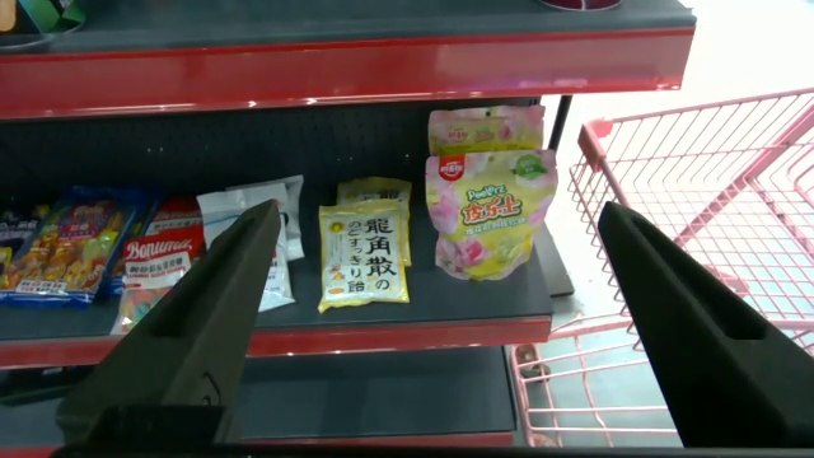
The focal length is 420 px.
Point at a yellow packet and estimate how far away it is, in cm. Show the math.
Position in the image: (360, 228)
Edges: (322, 258), (399, 251)
Apparent size = √((399 - 322)² + (258 - 251)²) = 77 px
Actual size ≈ 12.1 cm
Distance from the camera = focal length × actual size / apparent size = 420 × 12.1 / 77 = 66.0 cm
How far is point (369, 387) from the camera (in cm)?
95.5
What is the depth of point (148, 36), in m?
0.276
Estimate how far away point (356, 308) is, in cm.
61.5
